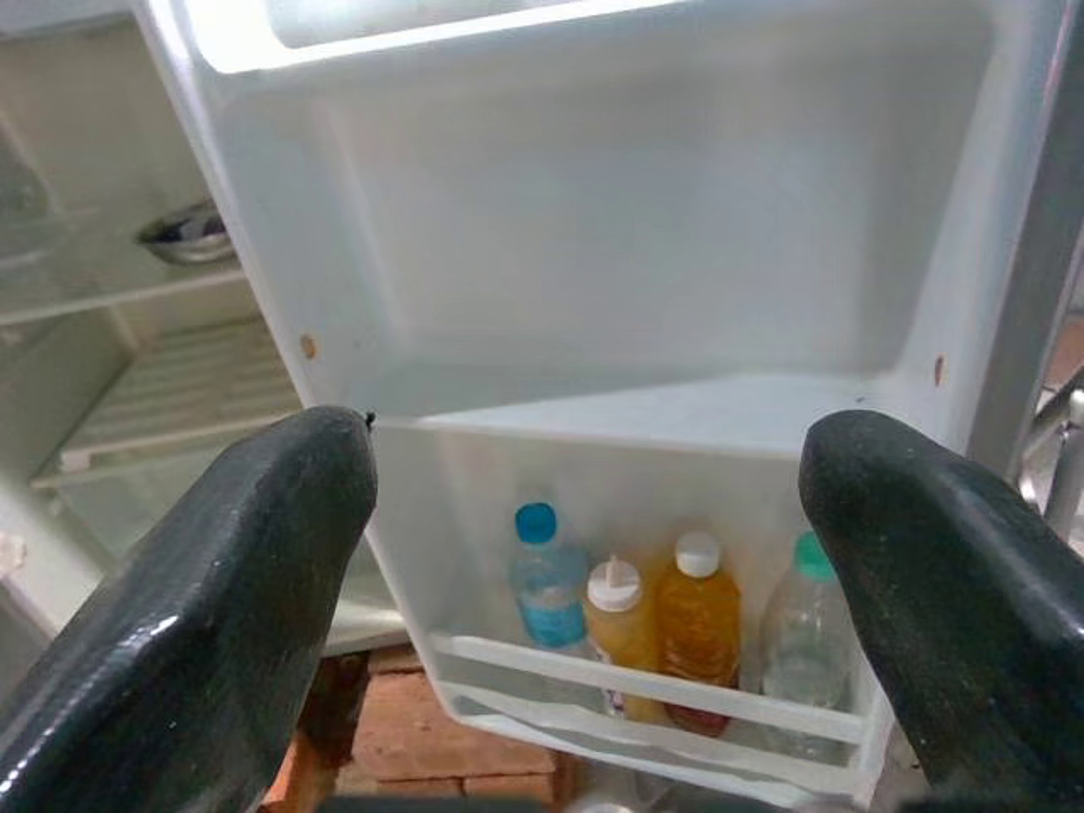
> What does the blue-capped bottle near (547, 566) measure across? In m, please.
Approx. 0.06 metres
